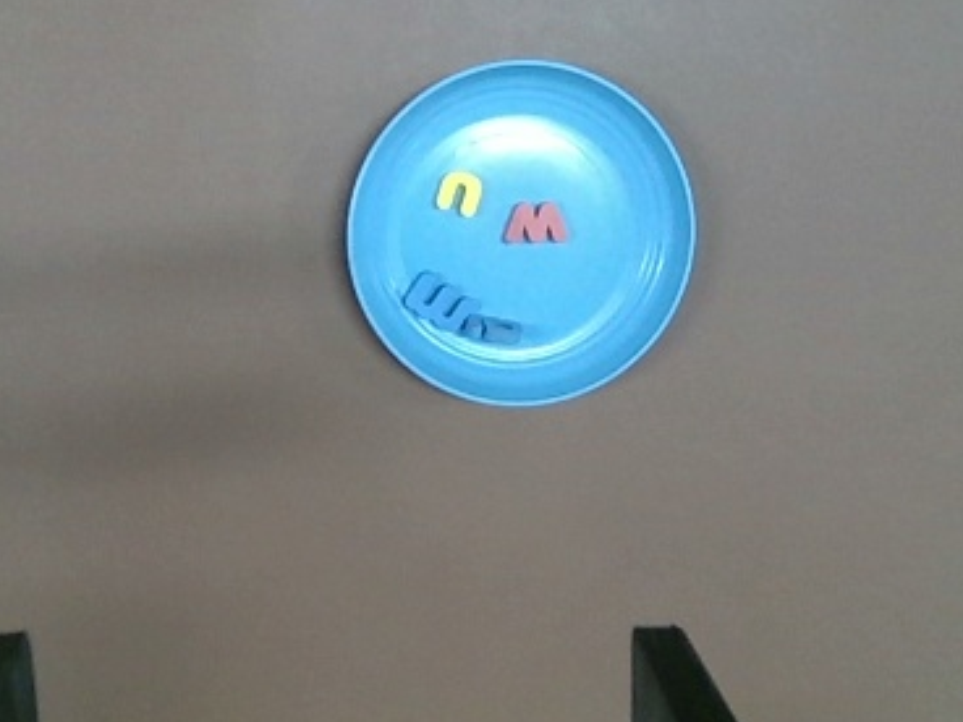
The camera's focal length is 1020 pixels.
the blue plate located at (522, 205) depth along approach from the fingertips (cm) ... 43.4
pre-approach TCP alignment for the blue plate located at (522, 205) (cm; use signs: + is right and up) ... (8.4, 5.1)
